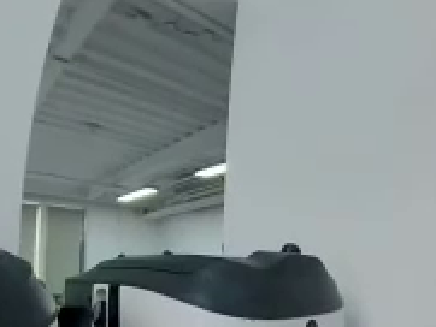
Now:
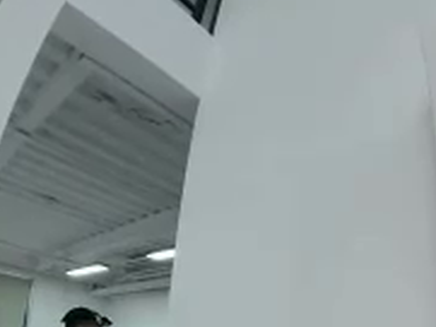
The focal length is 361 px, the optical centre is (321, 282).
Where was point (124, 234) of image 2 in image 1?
[170, 154]
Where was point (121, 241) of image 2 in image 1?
[168, 162]
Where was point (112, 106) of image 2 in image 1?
[148, 23]
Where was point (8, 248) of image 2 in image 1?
[58, 181]
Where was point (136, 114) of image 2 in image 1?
[173, 27]
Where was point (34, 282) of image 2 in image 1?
[87, 212]
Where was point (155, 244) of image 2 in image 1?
[203, 161]
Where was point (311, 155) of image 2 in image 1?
[362, 44]
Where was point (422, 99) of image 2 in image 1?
out of view
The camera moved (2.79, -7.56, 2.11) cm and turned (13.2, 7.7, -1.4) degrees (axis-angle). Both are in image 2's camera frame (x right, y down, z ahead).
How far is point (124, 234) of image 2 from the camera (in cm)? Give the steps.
Same point in image 1: (170, 154)
Lens distortion: too large to triangulate
Depth by eye ≈ 388.2 cm
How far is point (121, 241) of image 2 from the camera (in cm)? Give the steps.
Same point in image 1: (168, 162)
Lens distortion: too large to triangulate
Depth by eye ≈ 396.6 cm
